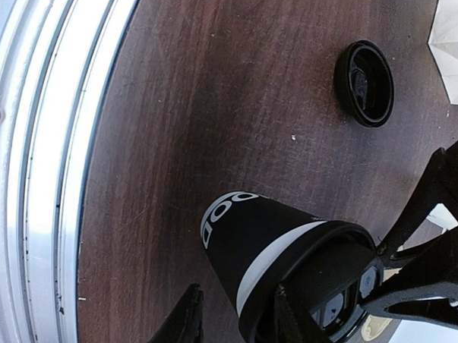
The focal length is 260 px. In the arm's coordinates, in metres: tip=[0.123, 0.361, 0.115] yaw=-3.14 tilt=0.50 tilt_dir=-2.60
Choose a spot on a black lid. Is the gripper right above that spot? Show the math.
Black lid: pixel (363, 79)
Spot straight below the gripper: (177, 211)
Error right in the picture ≈ 0.195 m
Error up in the picture ≈ 0.110 m
Picture right, in the arm's axes = (cos(yaw), sin(yaw)) = (cos(-3.14), sin(-3.14)) = (-1.000, -0.002)
Picture up, in the arm's axes = (-sin(yaw), cos(yaw)) = (0.002, -1.000)
Move = error right * picture right + error up * picture up = 0.195 * (-1.000, -0.002) + 0.110 * (0.002, -1.000) = (-0.195, -0.110) m
Target = tip + move = (0.123, 0.361) + (-0.195, -0.110) = (-0.072, 0.251) m
Length of the move = sqrt((-0.195)^2 + (-0.110)^2) = 0.224 m
Lined up (within 0.02 m)? 0.224 >= 0.02, so no
